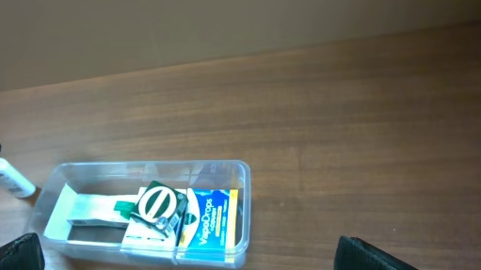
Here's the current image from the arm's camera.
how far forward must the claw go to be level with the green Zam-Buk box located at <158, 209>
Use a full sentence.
The forward offset of the green Zam-Buk box located at <158, 209> from the gripper's fingertips along the tool axis is 11.0 in.

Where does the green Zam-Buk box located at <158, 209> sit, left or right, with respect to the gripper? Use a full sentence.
The side of the gripper that the green Zam-Buk box located at <158, 209> is on is the left.

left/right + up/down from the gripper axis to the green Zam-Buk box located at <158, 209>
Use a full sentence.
The in-plane displacement from the gripper axis to the green Zam-Buk box located at <158, 209> amounts to 2.2 in left and 8.0 in down.

